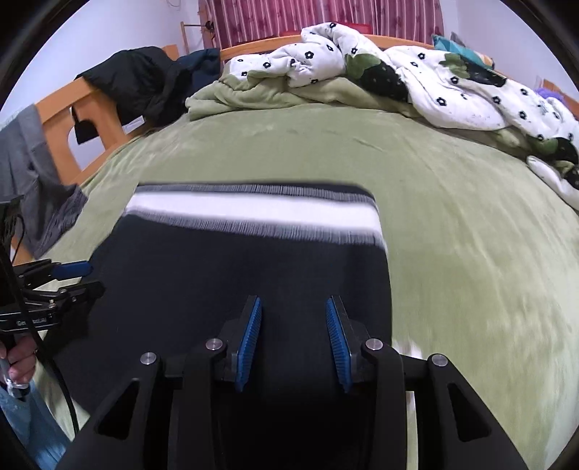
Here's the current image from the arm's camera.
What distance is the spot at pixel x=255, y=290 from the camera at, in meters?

0.136 m

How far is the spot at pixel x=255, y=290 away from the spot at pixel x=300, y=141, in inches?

13.3 in

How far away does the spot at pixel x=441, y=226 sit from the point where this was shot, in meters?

0.219 m

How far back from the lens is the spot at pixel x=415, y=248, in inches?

8.0 in

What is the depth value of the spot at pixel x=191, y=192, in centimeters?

21.1 cm

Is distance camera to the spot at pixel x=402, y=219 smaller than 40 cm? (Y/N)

Y

